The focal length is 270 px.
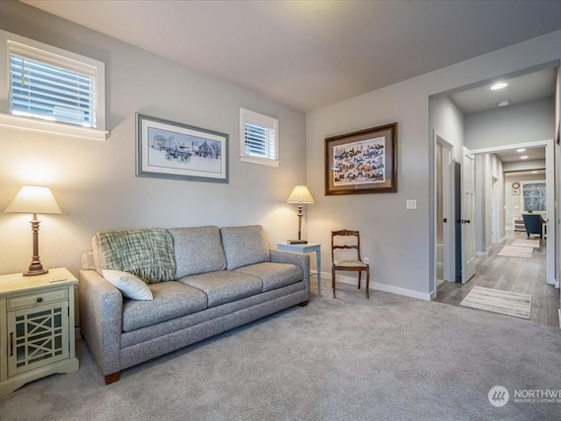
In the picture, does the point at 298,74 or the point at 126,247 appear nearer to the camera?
the point at 126,247

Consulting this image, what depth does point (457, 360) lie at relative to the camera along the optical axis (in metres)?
2.02

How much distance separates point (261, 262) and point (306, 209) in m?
1.67

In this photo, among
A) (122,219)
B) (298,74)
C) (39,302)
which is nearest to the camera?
(39,302)

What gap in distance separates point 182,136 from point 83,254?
1516 millimetres

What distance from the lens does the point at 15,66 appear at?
2073 mm

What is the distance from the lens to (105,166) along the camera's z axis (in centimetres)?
250

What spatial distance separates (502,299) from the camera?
3.40 metres

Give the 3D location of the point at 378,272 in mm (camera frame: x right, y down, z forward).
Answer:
(1343, 856, 3813)

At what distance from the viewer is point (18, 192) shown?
6.67 feet

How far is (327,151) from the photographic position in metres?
4.33

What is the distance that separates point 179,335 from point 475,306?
319 cm

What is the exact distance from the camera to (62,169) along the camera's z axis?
2274 mm

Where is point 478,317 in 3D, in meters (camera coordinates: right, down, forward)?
(2.01, 1.09, 2.82)

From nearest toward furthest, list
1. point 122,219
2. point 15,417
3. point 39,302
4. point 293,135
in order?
point 15,417, point 39,302, point 122,219, point 293,135

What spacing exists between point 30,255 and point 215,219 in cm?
171

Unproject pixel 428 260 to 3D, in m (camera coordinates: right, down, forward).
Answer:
(1.79, 0.61, 3.35)

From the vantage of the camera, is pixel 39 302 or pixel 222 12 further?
pixel 222 12

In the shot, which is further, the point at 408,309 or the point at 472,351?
the point at 408,309

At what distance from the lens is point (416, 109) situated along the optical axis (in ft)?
11.3

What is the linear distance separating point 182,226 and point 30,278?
1.36 m

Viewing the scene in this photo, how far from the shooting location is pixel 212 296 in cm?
224

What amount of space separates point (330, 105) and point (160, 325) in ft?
12.5
